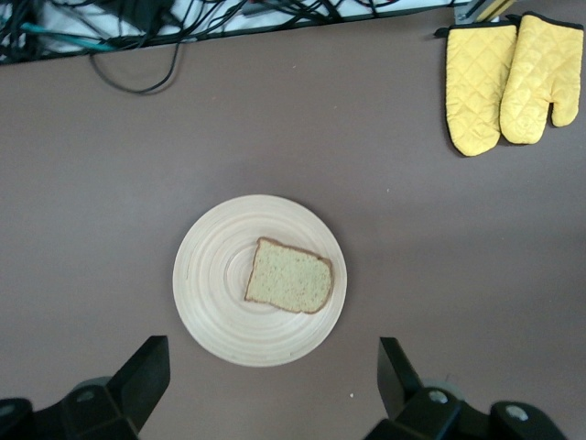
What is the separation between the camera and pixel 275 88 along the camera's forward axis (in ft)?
2.101

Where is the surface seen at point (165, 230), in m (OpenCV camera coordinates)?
(-0.238, 0.012, 0.645)

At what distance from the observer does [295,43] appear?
2.095ft

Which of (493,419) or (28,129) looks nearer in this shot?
(493,419)

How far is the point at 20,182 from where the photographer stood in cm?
62.7

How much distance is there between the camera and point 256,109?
641 millimetres

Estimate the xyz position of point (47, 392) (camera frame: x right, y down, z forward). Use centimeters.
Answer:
(-45.5, 30.9, 64.4)

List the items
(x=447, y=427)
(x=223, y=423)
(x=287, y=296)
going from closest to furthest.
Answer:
1. (x=447, y=427)
2. (x=287, y=296)
3. (x=223, y=423)

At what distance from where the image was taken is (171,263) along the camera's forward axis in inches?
25.55

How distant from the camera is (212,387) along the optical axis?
661 mm

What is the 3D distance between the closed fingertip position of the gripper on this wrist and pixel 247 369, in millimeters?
548

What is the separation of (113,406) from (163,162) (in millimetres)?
592

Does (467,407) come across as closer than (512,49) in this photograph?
Yes

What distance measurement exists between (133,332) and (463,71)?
0.769 metres

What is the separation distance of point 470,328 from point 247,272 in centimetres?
43.5

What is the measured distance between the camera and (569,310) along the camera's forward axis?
0.679m

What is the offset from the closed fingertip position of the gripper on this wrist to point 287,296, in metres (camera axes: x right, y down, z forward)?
(-0.004, 0.065, 0.459)

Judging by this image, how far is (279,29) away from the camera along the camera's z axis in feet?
2.088

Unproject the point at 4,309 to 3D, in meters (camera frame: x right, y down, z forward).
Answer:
(-0.526, 0.154, 0.634)

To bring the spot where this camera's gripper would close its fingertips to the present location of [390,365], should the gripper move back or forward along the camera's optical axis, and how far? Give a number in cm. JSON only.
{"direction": "back", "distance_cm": 3.7}

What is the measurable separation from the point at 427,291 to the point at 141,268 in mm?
532

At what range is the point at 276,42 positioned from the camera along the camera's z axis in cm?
63.7

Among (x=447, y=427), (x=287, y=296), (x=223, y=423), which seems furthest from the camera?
(x=223, y=423)

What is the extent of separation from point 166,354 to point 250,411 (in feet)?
1.960

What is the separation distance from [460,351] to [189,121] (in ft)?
2.178

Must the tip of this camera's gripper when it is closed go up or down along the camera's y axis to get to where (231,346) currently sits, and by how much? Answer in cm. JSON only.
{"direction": "down", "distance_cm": 15.8}

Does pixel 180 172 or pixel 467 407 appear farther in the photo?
pixel 180 172
